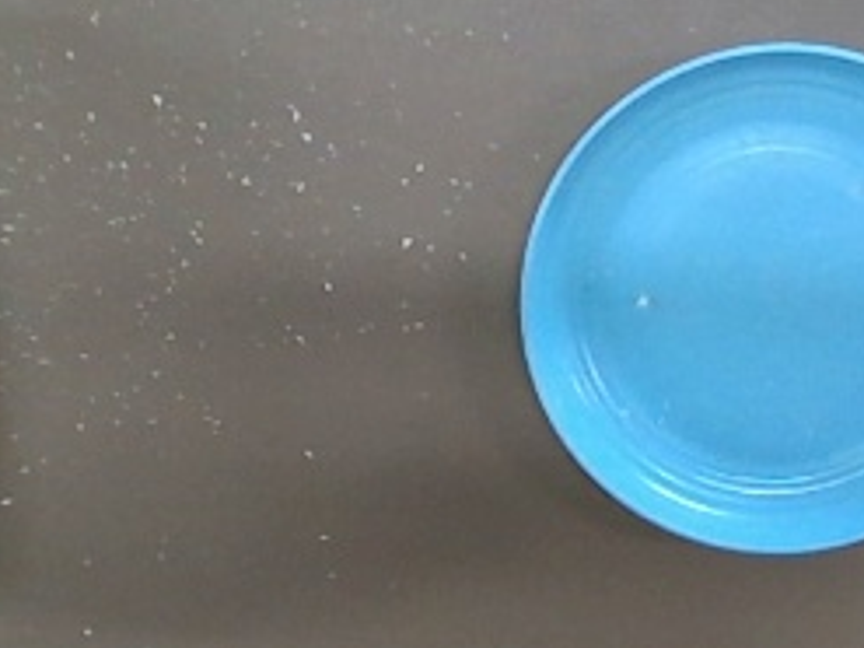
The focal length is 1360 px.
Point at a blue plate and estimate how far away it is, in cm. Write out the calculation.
Location: (781, 285)
Edge pixels: (781, 47), (781, 551)
Span in the image = 551 - 47 = 504 px
True span: about 19.6 cm
Distance from the camera = focal length * true span / span in the image = 1360 * 19.6 / 504 = 52.9 cm
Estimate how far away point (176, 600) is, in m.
0.562
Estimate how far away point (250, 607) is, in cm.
56.3
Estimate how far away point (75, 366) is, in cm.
54.4
